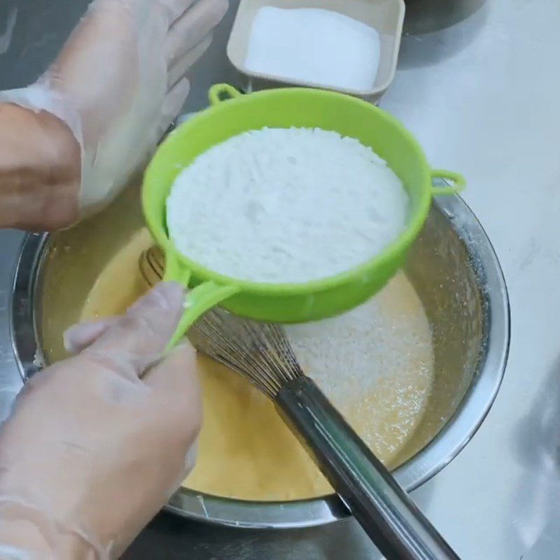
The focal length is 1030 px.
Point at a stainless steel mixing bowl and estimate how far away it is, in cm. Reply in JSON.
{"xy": [435, 278], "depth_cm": 74.3}
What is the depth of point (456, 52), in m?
0.927
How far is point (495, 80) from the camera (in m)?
0.907
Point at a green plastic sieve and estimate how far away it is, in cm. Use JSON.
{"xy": [288, 115], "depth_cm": 69.4}
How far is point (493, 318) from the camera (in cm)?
66.9
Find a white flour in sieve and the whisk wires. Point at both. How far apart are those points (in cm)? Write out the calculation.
White flour in sieve: at (286, 206), depth ~ 65.1 cm
Whisk wires: at (247, 348), depth ~ 69.2 cm
Gap across the image ~ 9.7 cm
Depth gap = 69.2 - 65.1 = 4.1 cm
Distance = sqrt(gap across the image**2 + depth gap**2) = sqrt(9.7**2 + 4.1**2) = 10.5 cm
